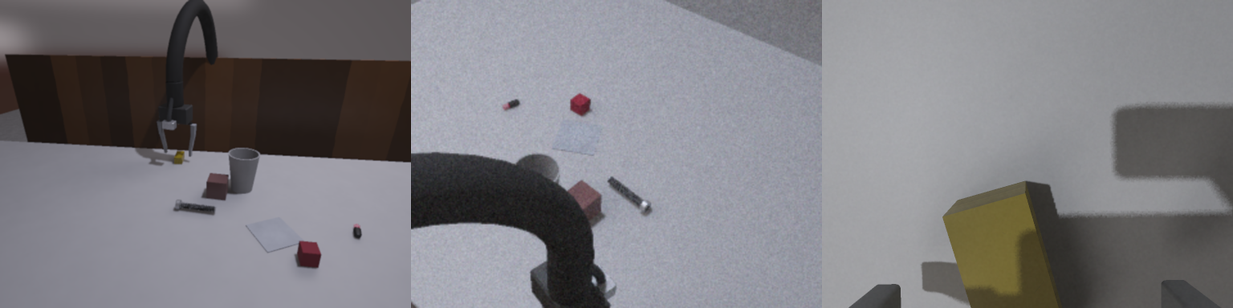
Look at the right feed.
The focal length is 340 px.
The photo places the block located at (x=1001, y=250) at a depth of 11.1 centimetres.
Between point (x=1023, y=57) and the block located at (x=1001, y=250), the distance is 7.1 centimetres.
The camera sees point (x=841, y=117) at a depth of 13.1 centimetres.
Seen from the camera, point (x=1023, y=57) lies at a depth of 13.0 centimetres.
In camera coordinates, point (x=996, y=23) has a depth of 12.9 centimetres.
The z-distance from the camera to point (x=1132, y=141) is 13.3 centimetres.
